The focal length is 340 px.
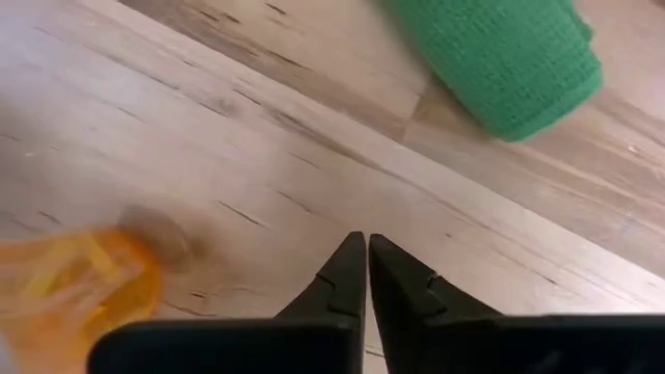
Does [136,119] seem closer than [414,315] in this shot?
No

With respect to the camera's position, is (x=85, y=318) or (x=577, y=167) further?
(x=577, y=167)

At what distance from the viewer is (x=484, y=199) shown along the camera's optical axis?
0.398 feet

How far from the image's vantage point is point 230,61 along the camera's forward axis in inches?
4.41

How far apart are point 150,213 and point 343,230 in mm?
65

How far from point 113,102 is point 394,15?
0.321ft

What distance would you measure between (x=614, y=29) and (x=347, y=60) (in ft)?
0.325

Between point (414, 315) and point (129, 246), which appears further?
point (129, 246)

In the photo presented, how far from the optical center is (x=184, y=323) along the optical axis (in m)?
0.036

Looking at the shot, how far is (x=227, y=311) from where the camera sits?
0.115m

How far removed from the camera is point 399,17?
10.3 centimetres

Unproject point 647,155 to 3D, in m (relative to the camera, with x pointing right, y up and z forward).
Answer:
(0.117, 0.012, 0.126)

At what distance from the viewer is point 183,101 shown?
111mm

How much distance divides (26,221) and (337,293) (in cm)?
11.1

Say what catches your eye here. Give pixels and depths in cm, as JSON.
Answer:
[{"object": "green roll", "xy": [499, 52], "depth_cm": 9.4}, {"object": "bottle", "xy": [72, 281], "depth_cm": 9.5}]

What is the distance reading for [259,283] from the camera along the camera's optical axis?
0.116m

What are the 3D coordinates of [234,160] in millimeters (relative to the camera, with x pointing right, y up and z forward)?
(-35, 9, 114)

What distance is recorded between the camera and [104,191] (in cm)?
11.1
